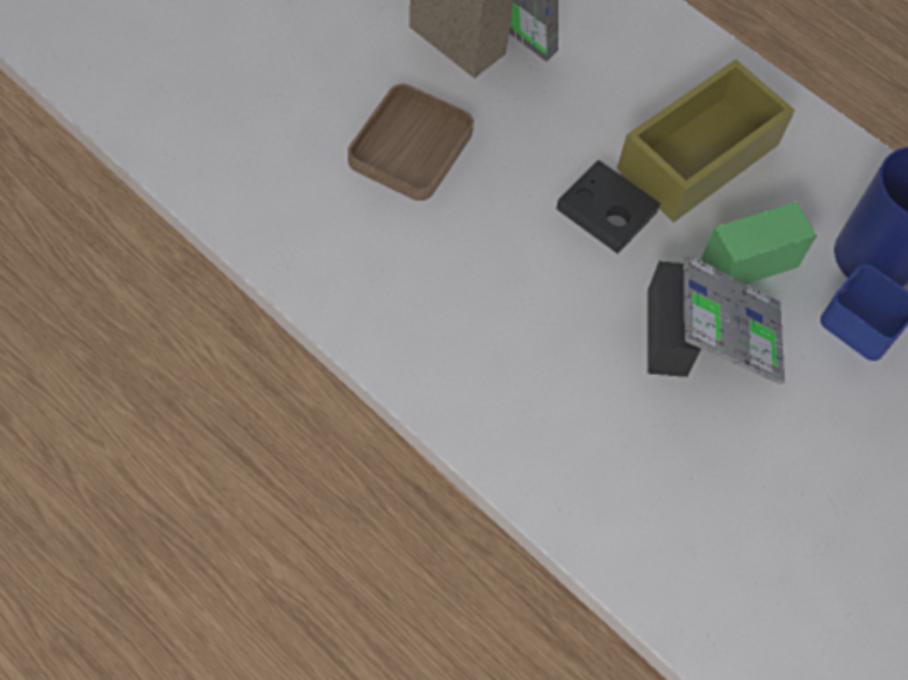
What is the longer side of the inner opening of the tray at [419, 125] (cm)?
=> 10 cm.
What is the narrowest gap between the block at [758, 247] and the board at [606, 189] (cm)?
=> 6 cm.
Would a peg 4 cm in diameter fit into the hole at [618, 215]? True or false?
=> False.
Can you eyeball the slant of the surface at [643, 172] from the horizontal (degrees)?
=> 90°.
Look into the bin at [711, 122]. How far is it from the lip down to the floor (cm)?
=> 5 cm.
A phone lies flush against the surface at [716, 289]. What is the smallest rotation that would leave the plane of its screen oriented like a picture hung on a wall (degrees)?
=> 57°.
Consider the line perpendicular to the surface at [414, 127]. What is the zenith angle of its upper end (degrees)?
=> 0°.
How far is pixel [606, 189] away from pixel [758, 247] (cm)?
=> 16 cm.
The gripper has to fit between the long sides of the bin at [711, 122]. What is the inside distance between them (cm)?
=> 7 cm.
